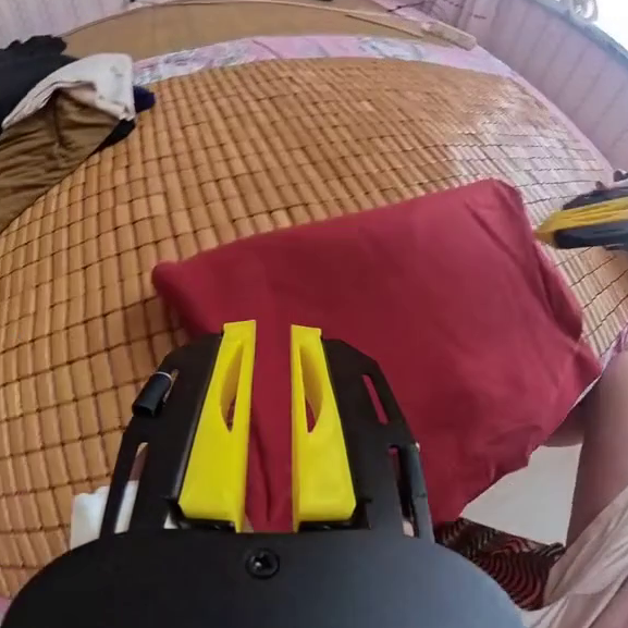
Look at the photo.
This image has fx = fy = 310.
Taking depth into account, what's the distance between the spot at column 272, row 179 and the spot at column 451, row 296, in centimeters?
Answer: 26.9 centimeters
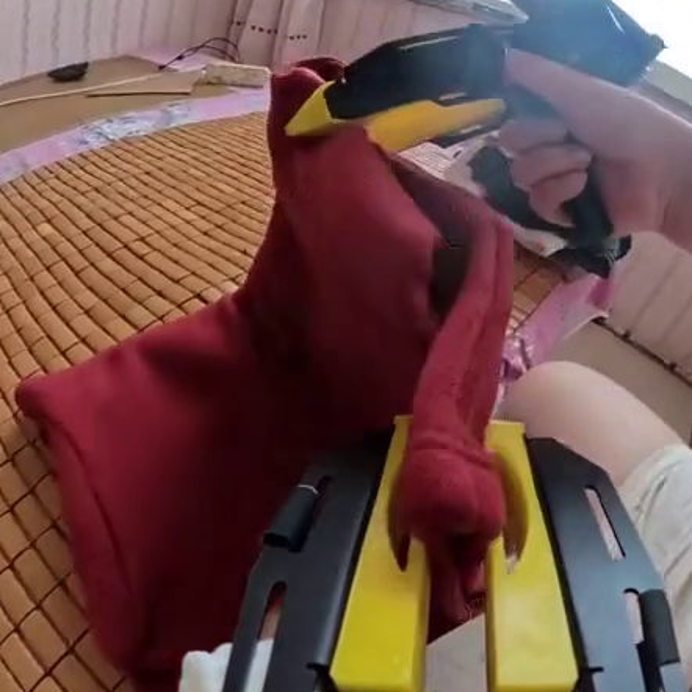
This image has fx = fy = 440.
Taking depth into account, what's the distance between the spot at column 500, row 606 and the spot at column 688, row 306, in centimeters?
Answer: 168.7 centimeters
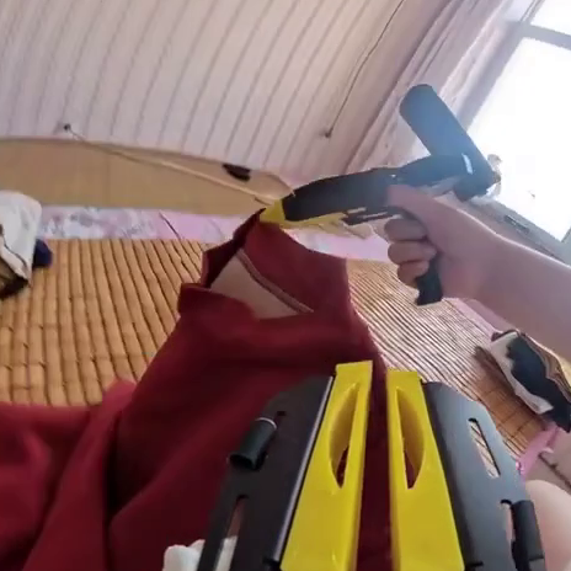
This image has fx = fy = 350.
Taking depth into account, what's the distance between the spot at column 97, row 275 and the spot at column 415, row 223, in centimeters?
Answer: 56.8 centimeters
